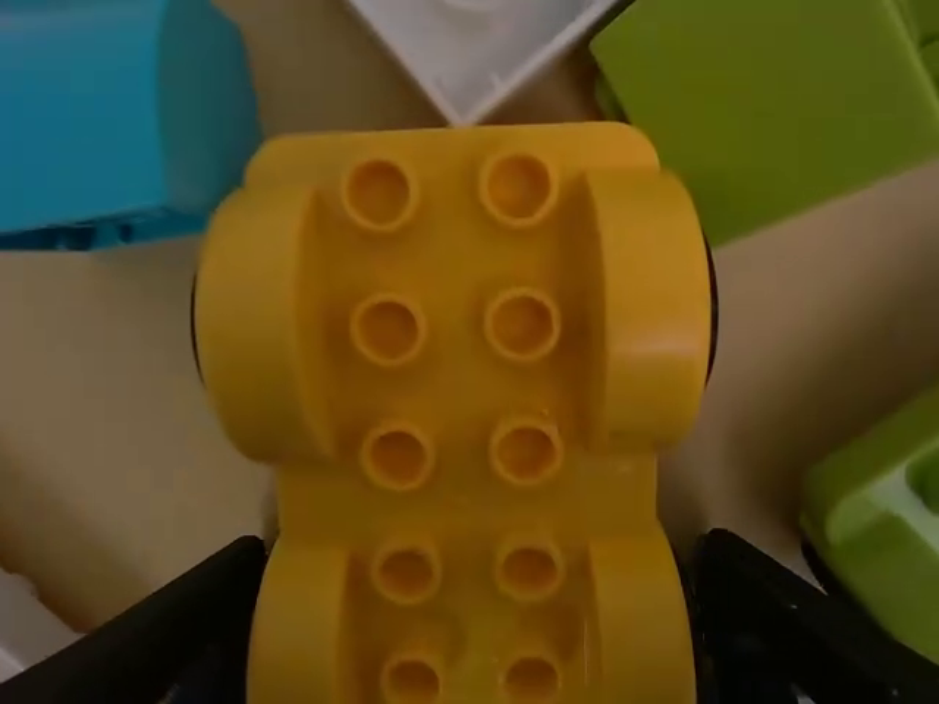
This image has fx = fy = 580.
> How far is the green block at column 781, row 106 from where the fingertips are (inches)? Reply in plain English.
It measures 3.1 inches.
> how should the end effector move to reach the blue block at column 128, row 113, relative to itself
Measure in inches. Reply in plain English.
Estimate: 1.6 inches to the left, 2.7 inches up and 0.0 inches back.
